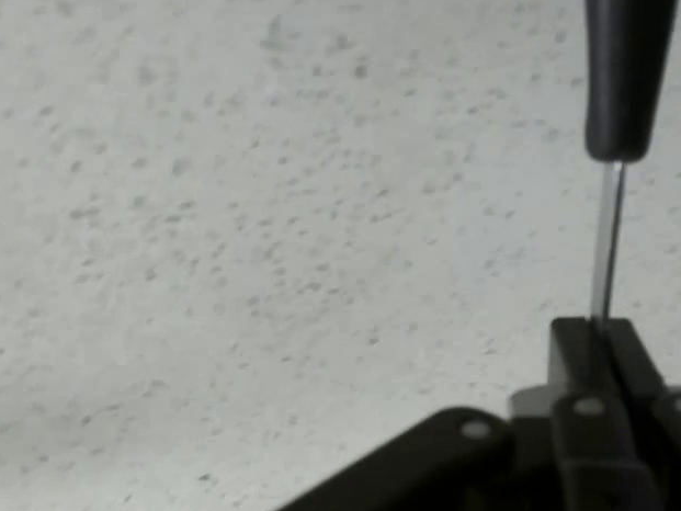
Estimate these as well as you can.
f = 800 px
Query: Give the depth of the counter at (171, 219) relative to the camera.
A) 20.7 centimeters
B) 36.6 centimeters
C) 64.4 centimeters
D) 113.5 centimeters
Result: A) 20.7 centimeters
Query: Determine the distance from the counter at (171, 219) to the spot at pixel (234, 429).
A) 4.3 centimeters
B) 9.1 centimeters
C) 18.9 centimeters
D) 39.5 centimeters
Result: B) 9.1 centimeters
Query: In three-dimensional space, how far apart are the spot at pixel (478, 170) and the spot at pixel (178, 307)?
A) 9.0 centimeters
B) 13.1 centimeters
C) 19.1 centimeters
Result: A) 9.0 centimeters
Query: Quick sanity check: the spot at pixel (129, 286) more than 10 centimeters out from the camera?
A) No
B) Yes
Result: B) Yes
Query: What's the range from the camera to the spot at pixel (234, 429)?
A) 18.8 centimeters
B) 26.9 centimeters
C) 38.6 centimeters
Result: B) 26.9 centimeters
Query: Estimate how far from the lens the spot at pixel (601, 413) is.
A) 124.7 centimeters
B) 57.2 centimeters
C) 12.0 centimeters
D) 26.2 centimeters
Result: C) 12.0 centimeters
